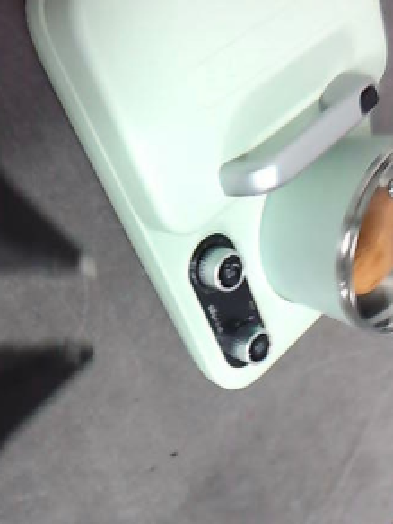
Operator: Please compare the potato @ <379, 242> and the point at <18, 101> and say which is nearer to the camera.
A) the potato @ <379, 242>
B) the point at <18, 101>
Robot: B)
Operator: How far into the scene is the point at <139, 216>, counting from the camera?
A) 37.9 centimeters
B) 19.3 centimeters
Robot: A)
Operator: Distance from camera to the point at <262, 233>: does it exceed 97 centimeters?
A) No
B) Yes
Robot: A)
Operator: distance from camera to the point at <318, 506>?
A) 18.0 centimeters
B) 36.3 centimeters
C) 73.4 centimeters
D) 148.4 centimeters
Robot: C)
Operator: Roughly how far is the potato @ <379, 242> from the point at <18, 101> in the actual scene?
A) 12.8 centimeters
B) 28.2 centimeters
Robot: B)
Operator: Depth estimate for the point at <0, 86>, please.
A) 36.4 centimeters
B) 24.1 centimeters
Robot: A)
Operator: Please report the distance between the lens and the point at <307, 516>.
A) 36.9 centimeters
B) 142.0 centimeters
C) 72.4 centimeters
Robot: C)
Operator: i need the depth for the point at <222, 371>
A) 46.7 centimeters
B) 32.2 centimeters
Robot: A)
